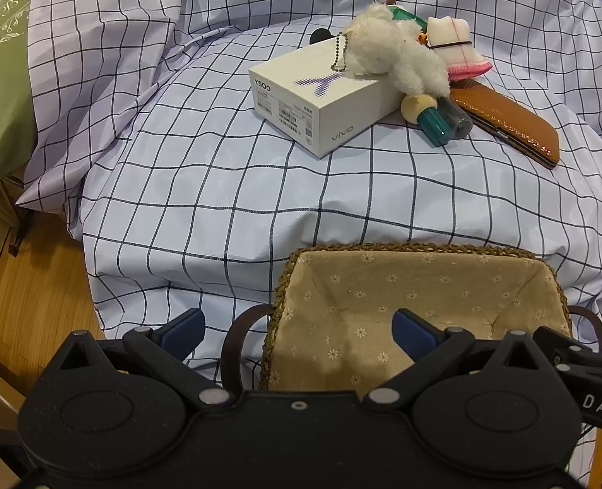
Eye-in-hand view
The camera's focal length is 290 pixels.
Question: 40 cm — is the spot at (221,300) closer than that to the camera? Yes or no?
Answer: yes

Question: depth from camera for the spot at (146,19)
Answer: 25.8 cm

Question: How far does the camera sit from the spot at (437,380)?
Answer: 6.6 cm

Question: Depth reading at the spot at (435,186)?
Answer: 20.8 cm

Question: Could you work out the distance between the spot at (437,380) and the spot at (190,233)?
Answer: 20.7 cm

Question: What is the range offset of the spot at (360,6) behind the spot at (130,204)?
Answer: 11.2 cm

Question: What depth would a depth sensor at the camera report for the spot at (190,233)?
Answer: 22.3 cm

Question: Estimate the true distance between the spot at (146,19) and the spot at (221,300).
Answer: 38.4 cm

